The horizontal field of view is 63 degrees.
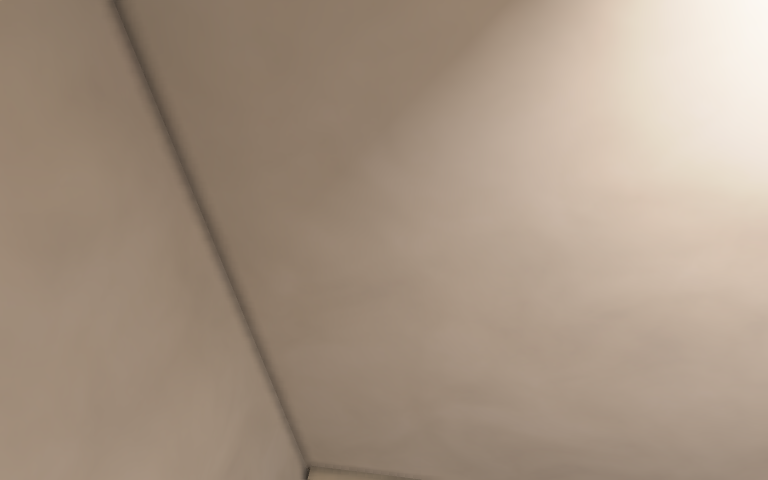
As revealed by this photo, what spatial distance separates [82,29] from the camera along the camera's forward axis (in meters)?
1.005

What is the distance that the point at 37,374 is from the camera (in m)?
0.943

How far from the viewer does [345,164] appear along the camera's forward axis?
1.237m

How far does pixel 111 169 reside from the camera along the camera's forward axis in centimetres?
109.2

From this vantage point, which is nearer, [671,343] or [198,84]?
[198,84]

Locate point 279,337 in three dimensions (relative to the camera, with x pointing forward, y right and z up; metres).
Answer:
(1.701, -0.285, -0.266)

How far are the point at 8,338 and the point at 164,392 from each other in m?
0.451

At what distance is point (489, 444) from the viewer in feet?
6.223

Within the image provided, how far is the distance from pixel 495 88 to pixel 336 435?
4.486 feet

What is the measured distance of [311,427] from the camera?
79.81 inches

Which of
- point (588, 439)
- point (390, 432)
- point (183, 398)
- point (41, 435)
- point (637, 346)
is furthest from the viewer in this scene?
point (390, 432)

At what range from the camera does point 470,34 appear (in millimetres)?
1003

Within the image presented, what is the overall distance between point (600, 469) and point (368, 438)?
0.717 metres

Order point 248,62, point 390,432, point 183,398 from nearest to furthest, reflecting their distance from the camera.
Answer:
point 248,62, point 183,398, point 390,432

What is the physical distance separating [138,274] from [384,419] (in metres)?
0.987

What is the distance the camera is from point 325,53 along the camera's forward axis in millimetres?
1074

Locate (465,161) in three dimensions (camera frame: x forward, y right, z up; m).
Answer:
(1.179, 0.154, 0.149)

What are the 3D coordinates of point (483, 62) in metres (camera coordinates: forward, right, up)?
(1.033, 0.165, 0.294)

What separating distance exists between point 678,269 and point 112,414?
1.130 m

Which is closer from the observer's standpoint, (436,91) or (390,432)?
(436,91)

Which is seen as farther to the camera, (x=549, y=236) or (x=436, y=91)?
(x=549, y=236)

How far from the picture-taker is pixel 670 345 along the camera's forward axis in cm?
143.6

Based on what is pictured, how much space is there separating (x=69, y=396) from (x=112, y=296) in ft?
0.604
